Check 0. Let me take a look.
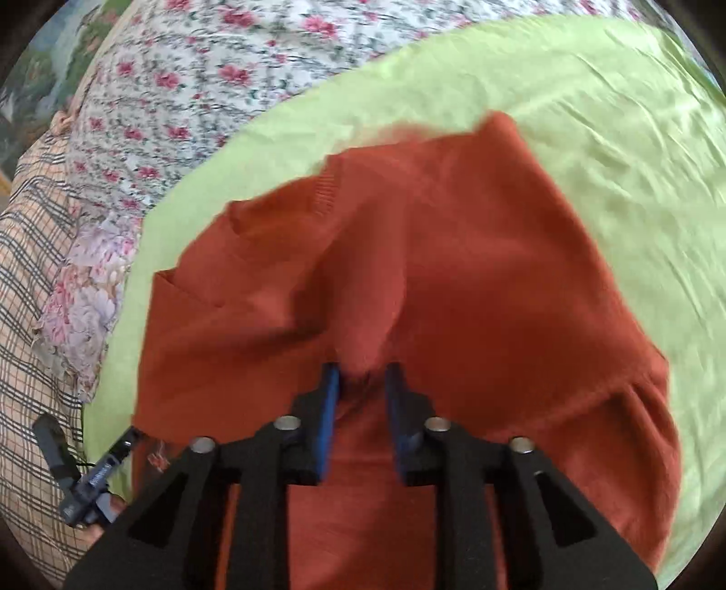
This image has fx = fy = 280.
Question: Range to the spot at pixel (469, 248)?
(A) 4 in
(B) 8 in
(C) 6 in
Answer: (C)

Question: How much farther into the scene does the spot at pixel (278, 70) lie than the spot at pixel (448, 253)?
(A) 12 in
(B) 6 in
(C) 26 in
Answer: (B)

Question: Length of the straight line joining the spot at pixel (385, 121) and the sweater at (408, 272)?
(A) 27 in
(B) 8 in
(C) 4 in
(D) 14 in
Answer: (B)

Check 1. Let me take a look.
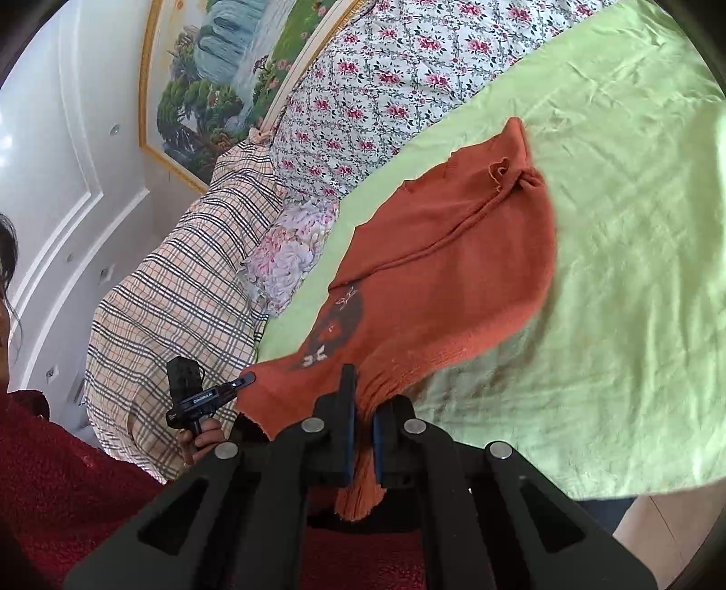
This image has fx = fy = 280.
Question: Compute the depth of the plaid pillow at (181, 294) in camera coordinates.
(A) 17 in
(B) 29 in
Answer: (B)

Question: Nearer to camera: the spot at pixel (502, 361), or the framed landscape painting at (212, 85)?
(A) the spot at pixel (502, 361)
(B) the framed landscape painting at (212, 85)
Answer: (A)

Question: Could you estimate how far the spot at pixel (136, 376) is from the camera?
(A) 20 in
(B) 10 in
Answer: (A)

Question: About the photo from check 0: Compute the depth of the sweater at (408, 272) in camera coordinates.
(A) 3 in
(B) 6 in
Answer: (B)

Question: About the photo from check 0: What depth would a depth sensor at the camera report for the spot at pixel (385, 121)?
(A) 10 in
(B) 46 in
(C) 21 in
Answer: (A)

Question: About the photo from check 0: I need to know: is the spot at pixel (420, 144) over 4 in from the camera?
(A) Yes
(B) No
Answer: (A)

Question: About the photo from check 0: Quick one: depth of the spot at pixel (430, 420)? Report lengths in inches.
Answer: 3 in

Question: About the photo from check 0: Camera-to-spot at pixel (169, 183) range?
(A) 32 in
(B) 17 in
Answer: (B)

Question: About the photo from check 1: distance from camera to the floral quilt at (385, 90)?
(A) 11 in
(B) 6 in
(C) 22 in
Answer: (C)

